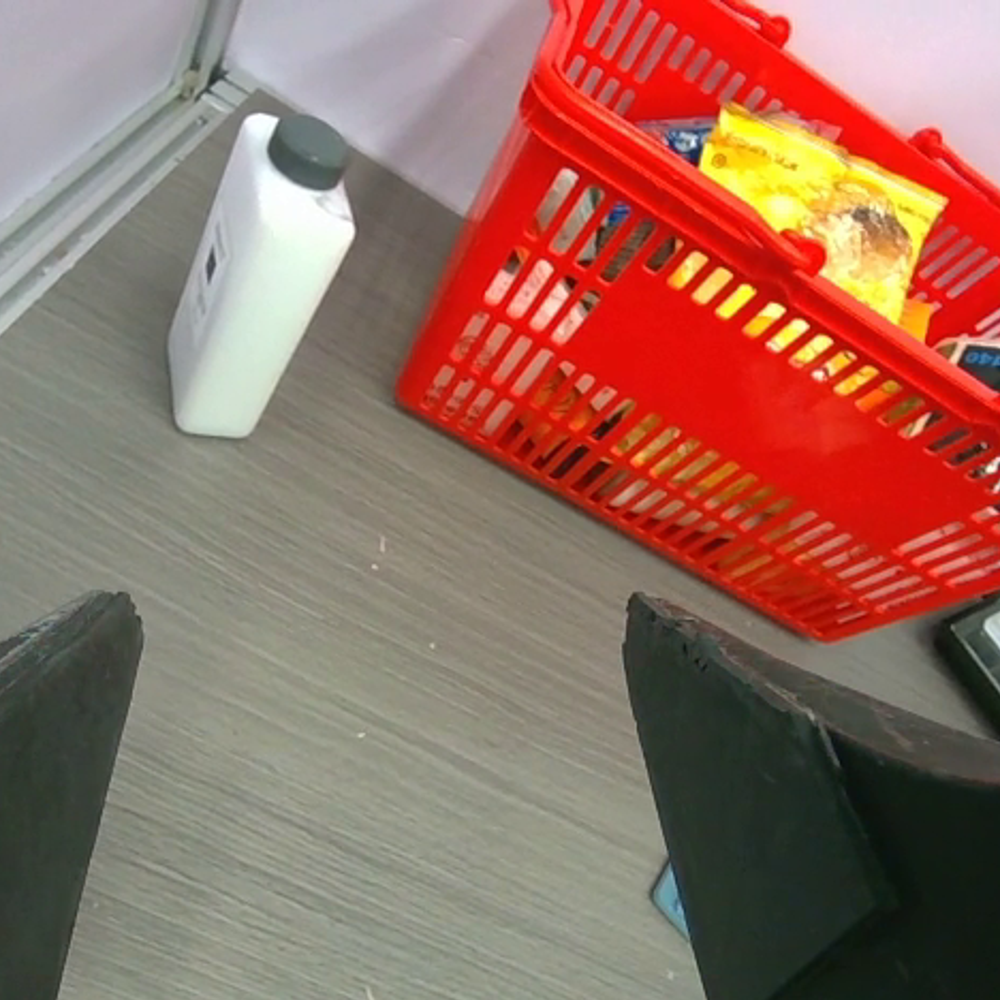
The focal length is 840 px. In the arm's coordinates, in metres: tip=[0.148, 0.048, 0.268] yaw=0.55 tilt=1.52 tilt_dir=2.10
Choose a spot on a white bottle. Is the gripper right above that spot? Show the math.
White bottle: at (278, 229)
Where the gripper would land: (109, 906)
Offset right in the picture ≈ -0.004 m
Offset up in the picture ≈ 0.243 m
Picture right, in the arm's axes = (cos(yaw), sin(yaw)) = (cos(0.55), sin(0.55)) = (0.853, 0.523)
Picture up, in the arm's axes = (-sin(yaw), cos(yaw)) = (-0.523, 0.853)
Move = offset right × picture right + offset up × picture up = -0.004 × (0.853, 0.523) + 0.243 × (-0.523, 0.853) = (-0.131, 0.205) m
Target = tip + move = (0.148, 0.048) + (-0.131, 0.205) = (0.017, 0.253) m
Length of the move = √((-0.131)² + 0.205²) = 0.243 m
Lined up (within 0.02 m)? 0.243 ≥ 0.02, so no
